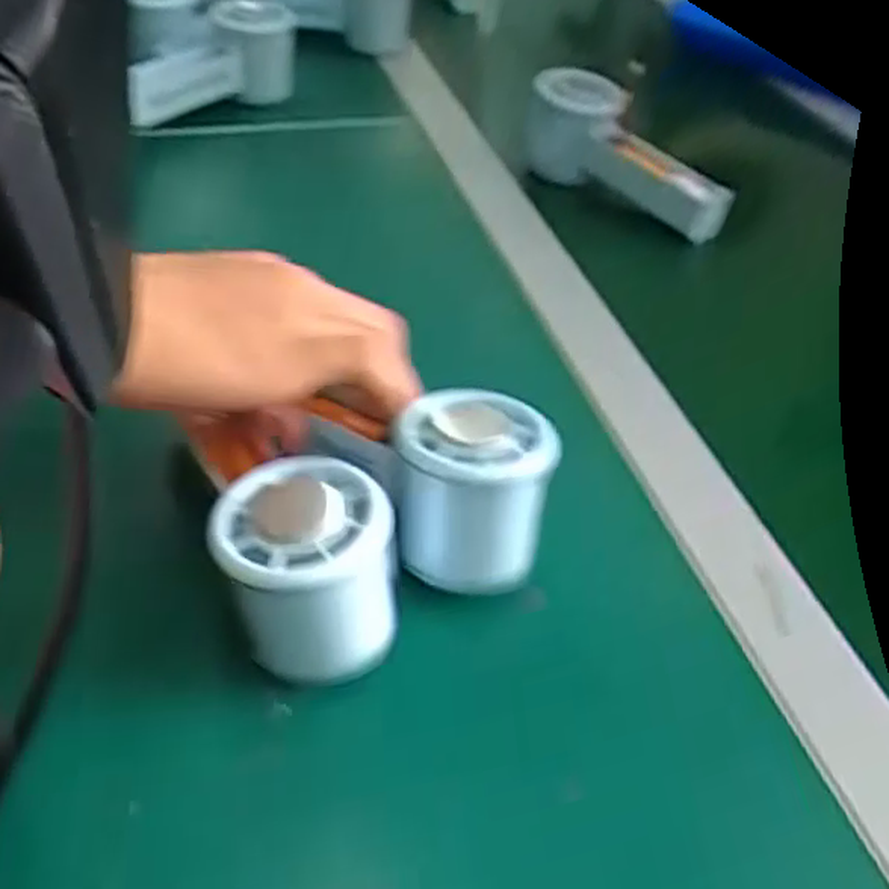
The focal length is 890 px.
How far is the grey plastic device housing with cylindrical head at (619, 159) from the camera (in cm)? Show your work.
Edge pixels: (528, 109), (734, 197)
True size ≈ 14.2 cm
Size in the image = √((734 - 528)² + (197 - 109)²) = 224 px
Depth = focal length · true size / size in the image = 890 · 14.2 / 224 = 56.4 cm
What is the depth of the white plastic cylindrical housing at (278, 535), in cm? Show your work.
Edge pixels: (233, 419), (284, 680)
True size ≈ 9.1 cm
Size in the image = √((284 - 233)² + (680 - 419)²) = 266 px
Depth = focal length · true size / size in the image = 890 · 9.1 / 266 = 30.4 cm
